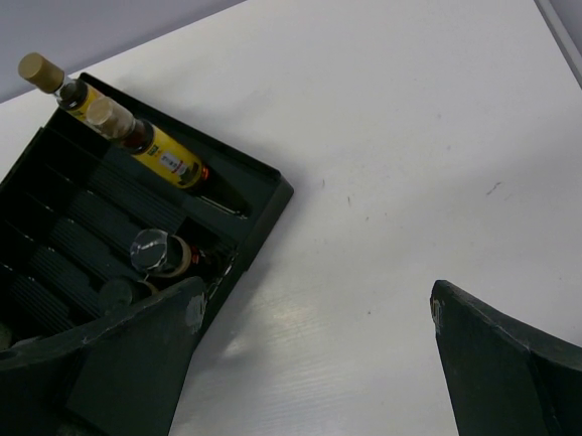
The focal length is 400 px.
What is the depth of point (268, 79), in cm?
49.8
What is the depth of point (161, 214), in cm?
47.5
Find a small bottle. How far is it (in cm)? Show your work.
Position in the image: (151, 146)
Endpoints: (92, 104), (200, 182)
Apparent span = sqrt((200 - 92)**2 + (182 - 104)**2) = 133 px
Actual span ~ 14.1 cm
Distance from the camera = focal length * actual span / apparent span = 400 * 14.1 / 133 = 42.4 cm
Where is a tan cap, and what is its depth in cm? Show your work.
Position in the image: (36, 69)
Endpoints: (33, 83), (48, 61)
Apparent span = sqrt((48 - 33)**2 + (83 - 61)**2) = 27 px
Actual span ~ 2.6 cm
Distance from the camera = focal length * actual span / apparent span = 400 * 2.6 / 27 = 38.5 cm
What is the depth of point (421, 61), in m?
0.458
